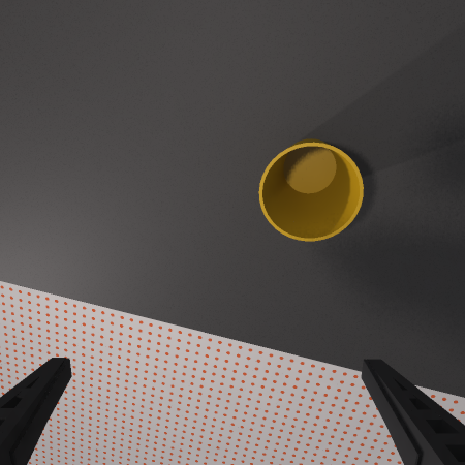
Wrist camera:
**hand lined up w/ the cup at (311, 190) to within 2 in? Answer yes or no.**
No

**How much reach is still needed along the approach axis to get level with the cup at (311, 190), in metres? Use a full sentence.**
The approach depth from the fingertips to the cup at (311, 190) is about 0.359 m.

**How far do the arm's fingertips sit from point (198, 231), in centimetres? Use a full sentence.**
The separation between the fingertips and point (198, 231) measures 40.2 cm.

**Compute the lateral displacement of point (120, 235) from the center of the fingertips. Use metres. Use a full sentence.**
The lateral move that lines the hand up with point (120, 235) is 0.125 m left.

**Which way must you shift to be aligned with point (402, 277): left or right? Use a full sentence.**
Horizontally, point (402, 277) is offset from the gripper to the right.

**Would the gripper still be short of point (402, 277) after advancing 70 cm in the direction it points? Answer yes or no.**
No

